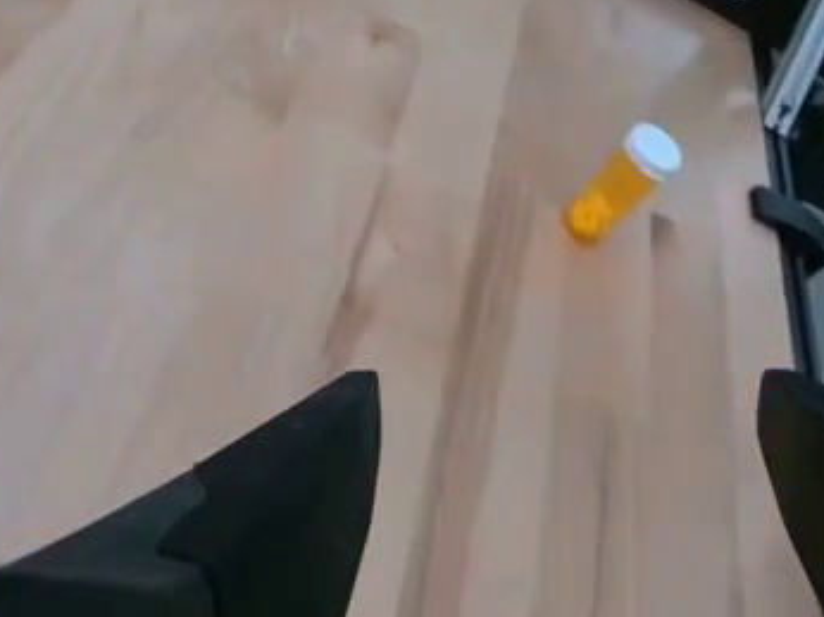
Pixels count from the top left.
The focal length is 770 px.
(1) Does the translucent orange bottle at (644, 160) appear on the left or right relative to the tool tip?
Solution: Right.
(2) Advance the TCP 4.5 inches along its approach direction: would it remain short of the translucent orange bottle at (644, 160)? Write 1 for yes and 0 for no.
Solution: 1
